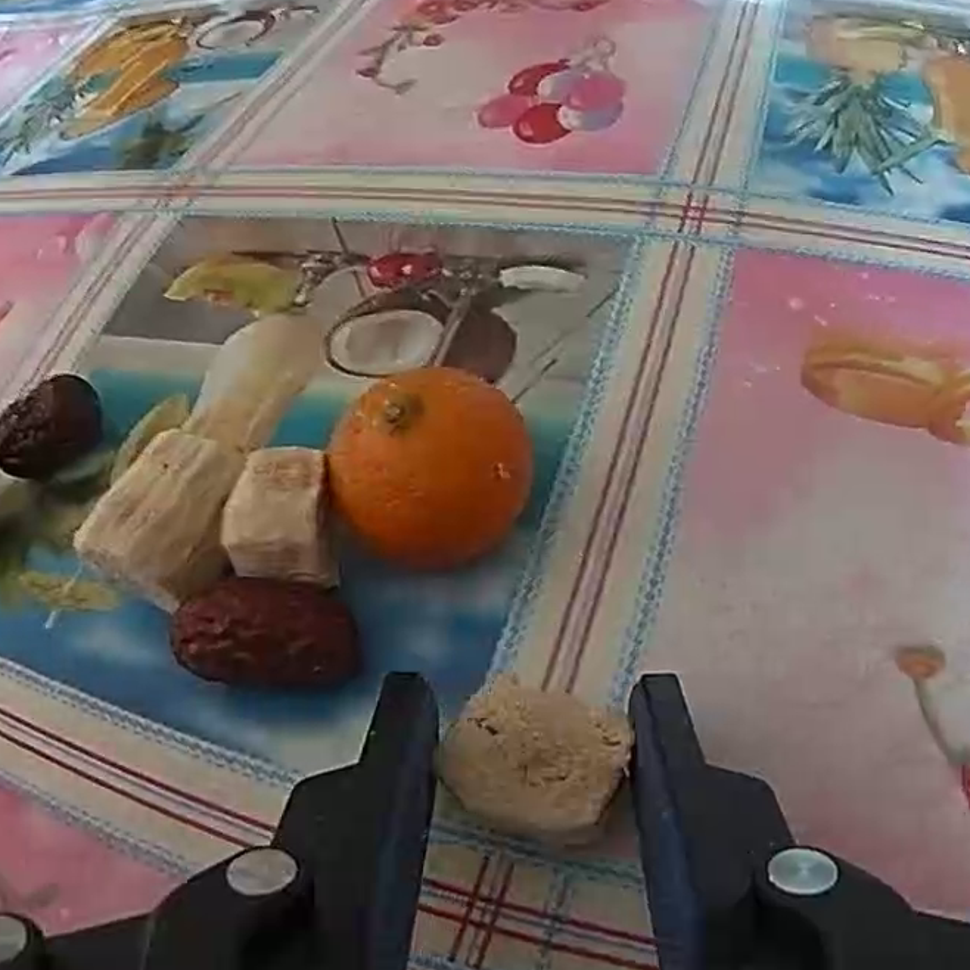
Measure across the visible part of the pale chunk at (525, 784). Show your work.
True size: about 2.0 cm
Edges: (509, 835), (557, 690)
Size in pixels = sqrt((557 - 509)^2 + (835 - 690)^2) = 153 px
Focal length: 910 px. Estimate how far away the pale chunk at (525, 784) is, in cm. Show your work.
Distance = focal length * true size / size in pixels = 910 * 2.0 / 153 = 11.9 cm
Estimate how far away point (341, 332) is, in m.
0.19
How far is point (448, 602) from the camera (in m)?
0.14
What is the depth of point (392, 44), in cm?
27.3
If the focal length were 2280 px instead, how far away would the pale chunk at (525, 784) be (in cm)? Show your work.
Distance = focal length * true size / size in pixels = 2280 * 2.0 / 153 = 29.8 cm
